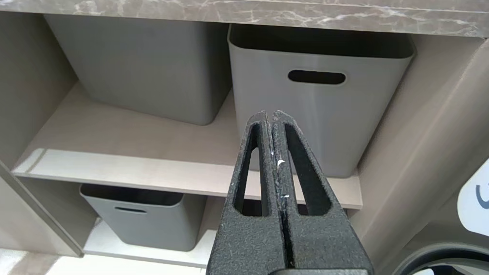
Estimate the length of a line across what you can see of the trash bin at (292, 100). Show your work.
True span ≈ 23.4 cm
Opposite edges: (234, 97), (386, 106)
Apparent span = √((386 - 234)² + (106 - 97)²) = 152 px
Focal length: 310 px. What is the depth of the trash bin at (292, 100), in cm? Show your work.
Depth = focal length × true span / apparent span = 310 × 23.4 / 152 = 47.7 cm
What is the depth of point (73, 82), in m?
0.843
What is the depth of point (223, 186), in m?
0.631
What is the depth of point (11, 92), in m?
0.641
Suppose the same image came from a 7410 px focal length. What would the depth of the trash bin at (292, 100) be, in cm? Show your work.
Depth = focal length × true span / apparent span = 7410 × 23.4 / 152 = 1140.8 cm
